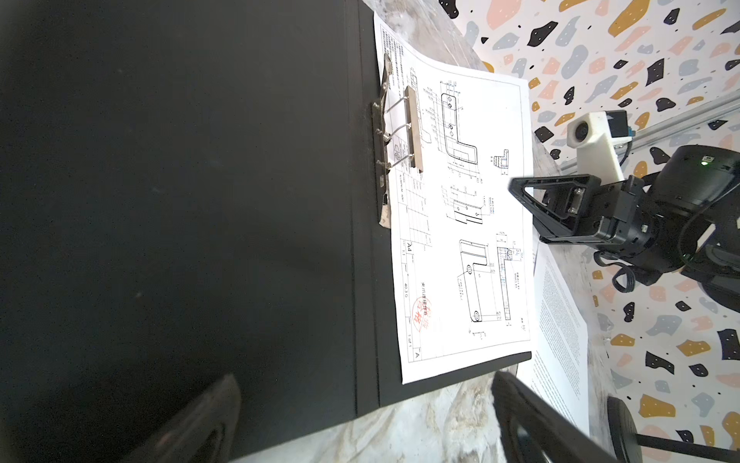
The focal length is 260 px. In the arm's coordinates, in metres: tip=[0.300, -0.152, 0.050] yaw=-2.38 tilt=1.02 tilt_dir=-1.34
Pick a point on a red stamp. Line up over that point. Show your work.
Red stamp: pixel (420, 313)
Where the gripper would land: (313, 384)
Error right in the picture: about 0.085 m
Error up in the picture: about 0.035 m
Picture right, in the arm's axes = (cos(yaw), sin(yaw)) = (cos(-2.38), sin(-2.38)) = (-0.724, -0.690)
Picture up, in the arm's axes = (-sin(yaw), cos(yaw)) = (0.690, -0.724)
Move = error right * picture right + error up * picture up = 0.085 * (-0.724, -0.690) + 0.035 * (0.690, -0.724) = (-0.037, -0.084) m
Target = tip + move = (0.300, -0.152) + (-0.037, -0.084) = (0.263, -0.236) m
Distance to move = sqrt((-0.037)^2 + (-0.084)^2) = 0.092 m
Lined up to begin with (within 0.02 m)? 0.092 >= 0.02, so no
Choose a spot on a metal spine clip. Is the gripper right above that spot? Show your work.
Metal spine clip: pixel (400, 147)
Where the gripper would land: (313, 384)
Error right in the picture: about 0.068 m
Error up in the picture: about 0.157 m
Picture right, in the arm's axes = (cos(yaw), sin(yaw)) = (cos(-2.38), sin(-2.38)) = (-0.724, -0.690)
Picture up, in the arm's axes = (-sin(yaw), cos(yaw)) = (0.690, -0.724)
Move = error right * picture right + error up * picture up = 0.068 * (-0.724, -0.690) + 0.157 * (0.690, -0.724) = (0.059, -0.161) m
Target = tip + move = (0.300, -0.152) + (0.059, -0.161) = (0.359, -0.313) m
Distance to move = sqrt(0.059^2 + (-0.161)^2) = 0.171 m
Lined up (within 0.02 m)? 0.171 >= 0.02, so no
